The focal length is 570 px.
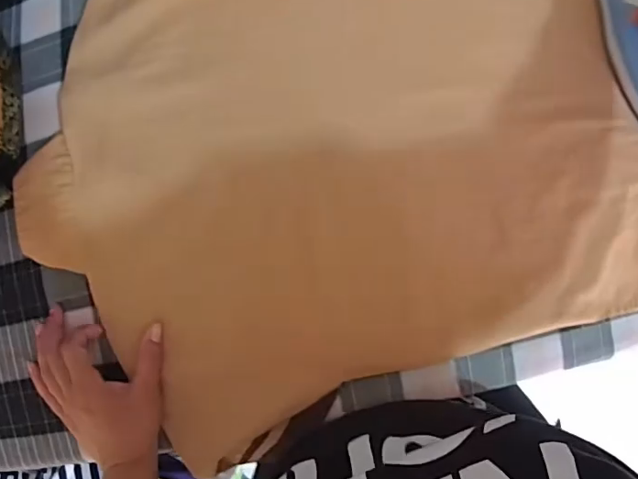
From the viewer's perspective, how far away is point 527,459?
258 mm

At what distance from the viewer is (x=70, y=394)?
42.3cm

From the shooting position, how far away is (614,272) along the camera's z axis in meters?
0.457

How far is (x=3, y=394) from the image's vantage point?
467 mm

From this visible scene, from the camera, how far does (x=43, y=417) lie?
0.466m

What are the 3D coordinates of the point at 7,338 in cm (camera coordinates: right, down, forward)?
(-29.6, 8.5, 46.9)

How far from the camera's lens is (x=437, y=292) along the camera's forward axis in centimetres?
46.2

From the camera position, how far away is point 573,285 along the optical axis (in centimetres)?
45.6

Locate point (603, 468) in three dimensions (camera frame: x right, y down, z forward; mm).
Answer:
(141, 111, 237)

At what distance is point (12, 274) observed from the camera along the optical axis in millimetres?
469

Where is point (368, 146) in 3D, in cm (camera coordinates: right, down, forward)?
(4.1, -7.9, 47.0)

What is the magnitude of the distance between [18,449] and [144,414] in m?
0.162

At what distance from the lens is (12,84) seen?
47.0 centimetres
